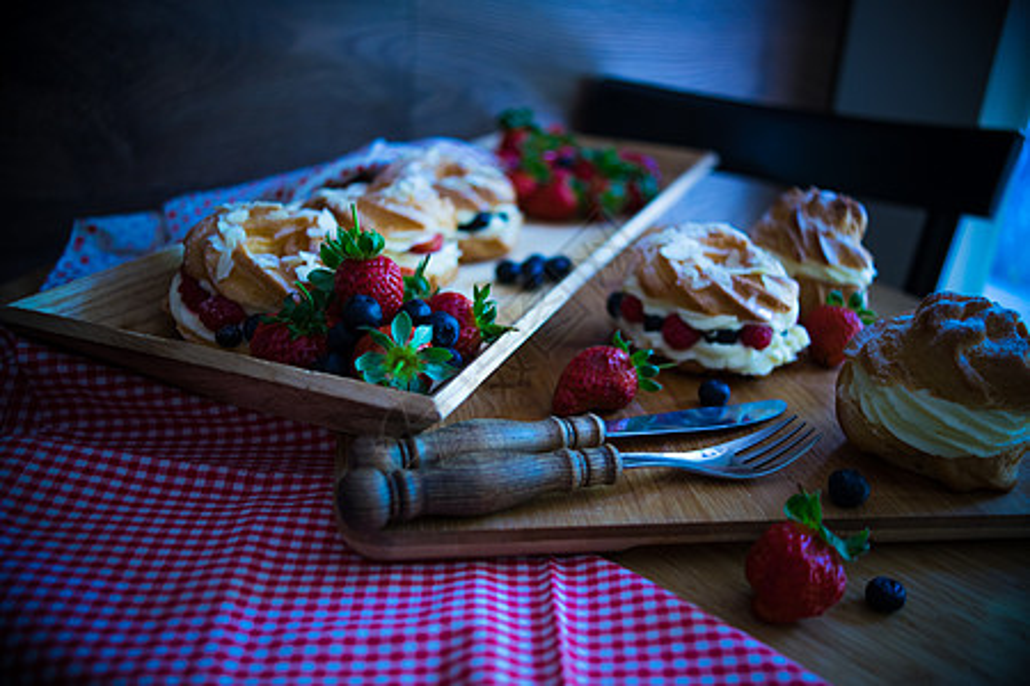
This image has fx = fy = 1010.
Estimate the distance between the camera and the fork located at (548,476). Around 377 millimetres
The fork located at (548,476) and the strawberry located at (799,563): distance? Around 94 millimetres
Could you estimate how far the knife located at (545,433) is from the camera? Around 396 millimetres
The cream puff pastry located at (710,300) — depth? Around 481 millimetres
Quick check: how far is the knife located at (545,433) from the cream puff pastry located at (710,300)? Around 130 millimetres
Measure how far the spot at (976,195) and the spot at (145,28) are from each other. Around 537 millimetres
